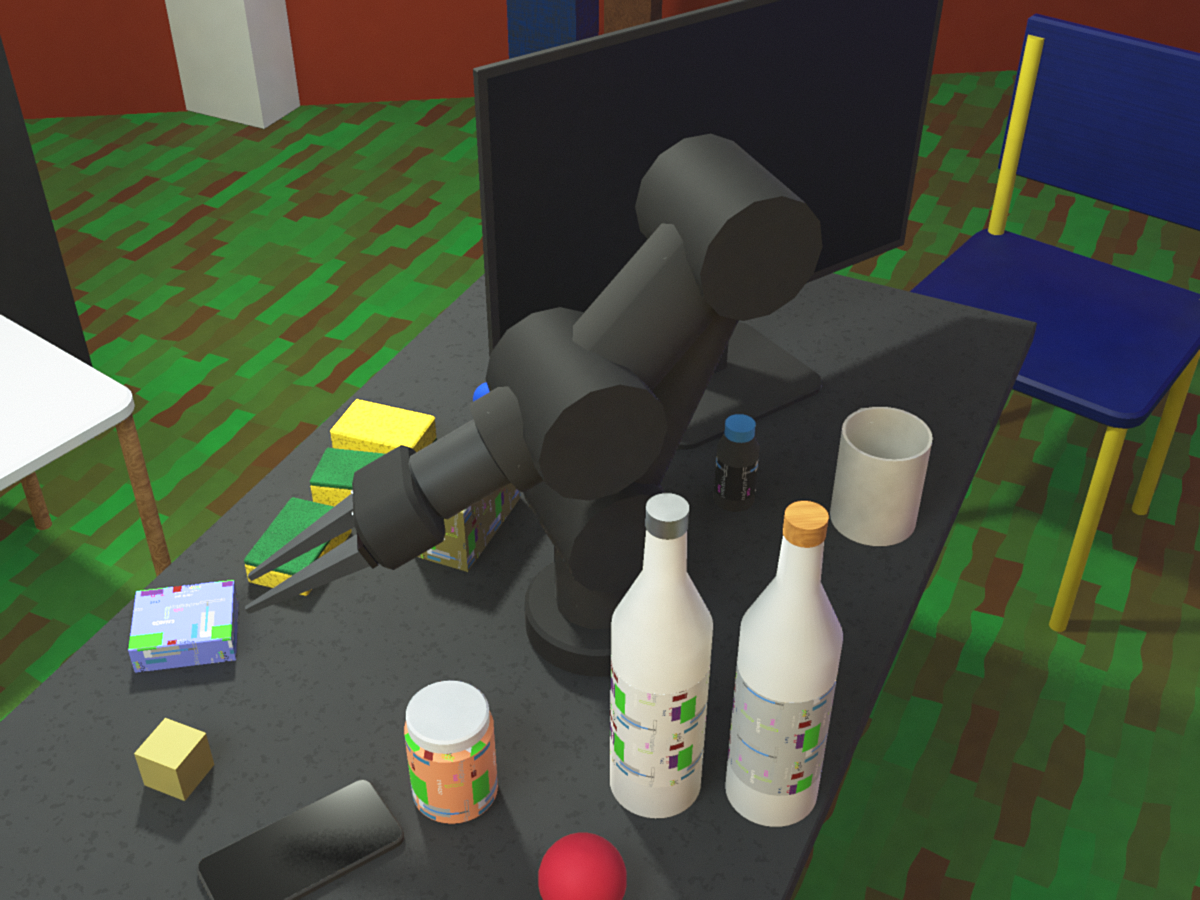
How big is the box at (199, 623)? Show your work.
Physical size ≈ 9.4 cm
Edge pixels: (131, 632), (237, 619)
Size in pixels = √((237 − 131)² + (632 − 619)²) = 107 px
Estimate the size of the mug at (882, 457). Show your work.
Physical size ≈ 13.7 cm
Edge pixels: (868, 544), (891, 408)
Size in pixels = √((891 − 868)² + (544 − 408)²) = 138 px
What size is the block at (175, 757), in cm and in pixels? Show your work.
Physical size ≈ 6.1 cm
Edge pixels: (151, 787), (198, 730)
Size in pixels = √((198 − 151)² + (787 − 730)²) = 74 px
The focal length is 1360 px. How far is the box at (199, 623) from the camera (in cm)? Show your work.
Depth = focal length × physical size ÷ size in pixels = 1360 × 9.4 ÷ 107 = 119.5 cm
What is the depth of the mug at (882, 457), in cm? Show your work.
Depth = focal length × physical size ÷ size in pixels = 1360 × 13.7 ÷ 138 = 135.0 cm
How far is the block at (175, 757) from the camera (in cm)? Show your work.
Depth = focal length × physical size ÷ size in pixels = 1360 × 6.1 ÷ 74 = 112.1 cm
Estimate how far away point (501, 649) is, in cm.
125.0
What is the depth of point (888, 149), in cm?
153.5
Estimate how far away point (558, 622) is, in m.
1.23
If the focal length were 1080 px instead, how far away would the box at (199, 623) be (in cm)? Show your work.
Depth = focal length × physical size ÷ size in pixels = 1080 × 9.4 ÷ 107 = 94.9 cm
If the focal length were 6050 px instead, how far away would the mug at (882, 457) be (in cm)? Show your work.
Depth = focal length × physical size ÷ size in pixels = 6050 × 13.7 ÷ 138 = 600.6 cm
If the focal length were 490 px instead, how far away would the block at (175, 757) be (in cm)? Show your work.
Depth = focal length × physical size ÷ size in pixels = 490 × 6.1 ÷ 74 = 40.4 cm
